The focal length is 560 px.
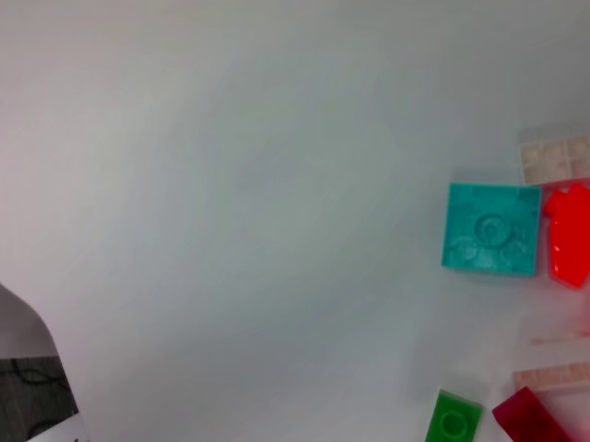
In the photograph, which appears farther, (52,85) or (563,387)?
(52,85)

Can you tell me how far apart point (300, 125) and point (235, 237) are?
0.057m

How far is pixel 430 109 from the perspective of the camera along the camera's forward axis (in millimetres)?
227

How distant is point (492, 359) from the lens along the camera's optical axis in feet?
0.674

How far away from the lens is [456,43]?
0.749 ft

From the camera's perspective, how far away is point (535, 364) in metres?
0.197

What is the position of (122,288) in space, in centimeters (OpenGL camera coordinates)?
(-8.3, -3.0, -26.1)

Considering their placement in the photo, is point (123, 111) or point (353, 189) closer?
point (353, 189)

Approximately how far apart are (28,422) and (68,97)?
3.906 ft

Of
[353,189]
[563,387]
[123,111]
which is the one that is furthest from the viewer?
[123,111]

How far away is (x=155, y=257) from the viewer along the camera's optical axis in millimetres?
258

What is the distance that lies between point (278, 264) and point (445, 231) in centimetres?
7.1

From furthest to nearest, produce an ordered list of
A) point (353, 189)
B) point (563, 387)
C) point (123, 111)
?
point (123, 111)
point (353, 189)
point (563, 387)

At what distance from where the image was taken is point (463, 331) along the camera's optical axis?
210mm

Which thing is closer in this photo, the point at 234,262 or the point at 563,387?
the point at 563,387

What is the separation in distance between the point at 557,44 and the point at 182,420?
8.45 inches

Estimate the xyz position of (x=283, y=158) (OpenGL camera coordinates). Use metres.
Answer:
(-0.008, 0.029, -0.245)

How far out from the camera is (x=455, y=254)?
0.207 metres

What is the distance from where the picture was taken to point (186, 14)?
0.274 m

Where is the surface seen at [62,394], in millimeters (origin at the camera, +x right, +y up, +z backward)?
(-517, -370, -1224)

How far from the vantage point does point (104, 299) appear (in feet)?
0.863

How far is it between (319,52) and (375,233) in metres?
0.086

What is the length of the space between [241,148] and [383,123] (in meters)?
0.064
